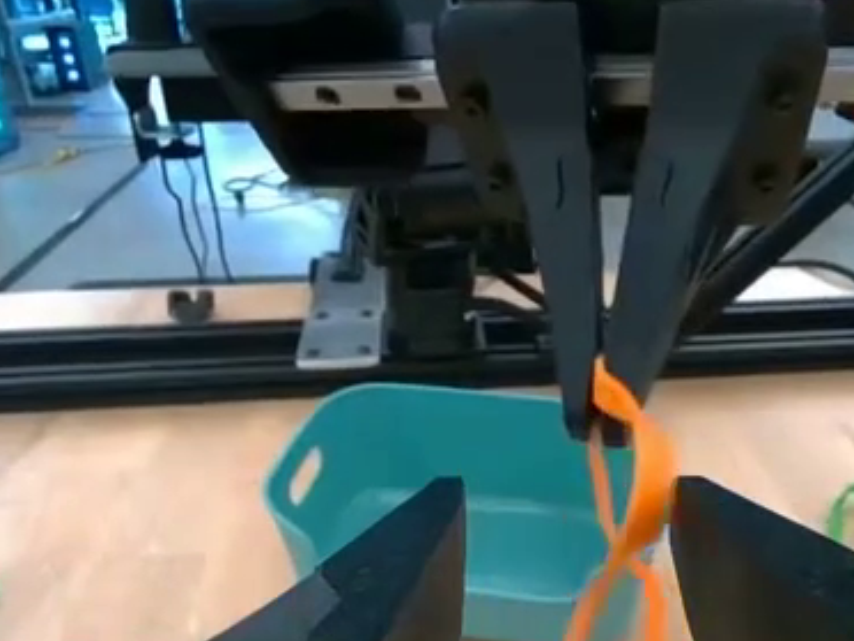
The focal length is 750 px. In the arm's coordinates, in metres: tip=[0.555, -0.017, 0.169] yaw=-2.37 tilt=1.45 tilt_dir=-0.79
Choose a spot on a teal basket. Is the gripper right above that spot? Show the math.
Teal basket: pixel (389, 435)
Where the gripper would land: below the image
Error right in the image: about -0.067 m
Error up in the image: about 0.219 m
Image right, in the arm's axes = (cos(yaw), sin(yaw)) = (cos(-2.37), sin(-2.37)) = (-0.717, -0.697)
Image up, in the arm's axes = (-sin(yaw), cos(yaw)) = (0.697, -0.717)
Move = error right * image right + error up * image up = -0.067 * (-0.717, -0.697) + 0.219 * (0.697, -0.717) = (0.201, -0.110) m
New position = tip + move = (0.555, -0.017) + (0.201, -0.110) = (0.756, -0.127) m
Length of the move = sqrt(0.201^2 + (-0.110)^2) = 0.229 m
Lined up (within 0.02 m)? 0.229 >= 0.02, so no
